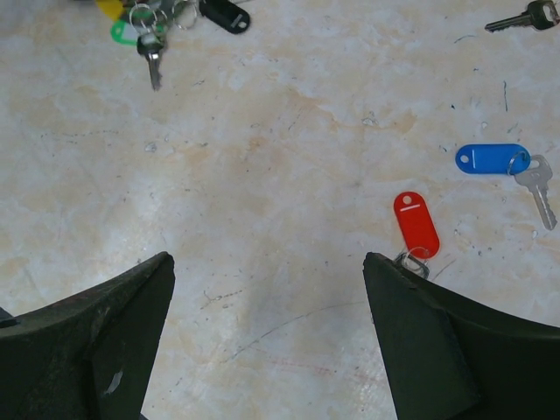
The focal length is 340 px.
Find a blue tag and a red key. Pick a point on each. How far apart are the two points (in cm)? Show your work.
Blue tag: at (508, 159), depth: about 23.7 cm
Red key: at (411, 209), depth: about 24.1 cm
Offset across the image: about 7.6 cm
Depth offset = 24.1 - 23.7 = 0.4 cm
Distance = sqrt(offset across the image^2 + depth offset^2) = sqrt(7.6^2 + 0.4^2) = 7.6 cm
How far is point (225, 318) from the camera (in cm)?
24.2
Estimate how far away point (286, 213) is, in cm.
25.1
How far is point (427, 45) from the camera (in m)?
0.26
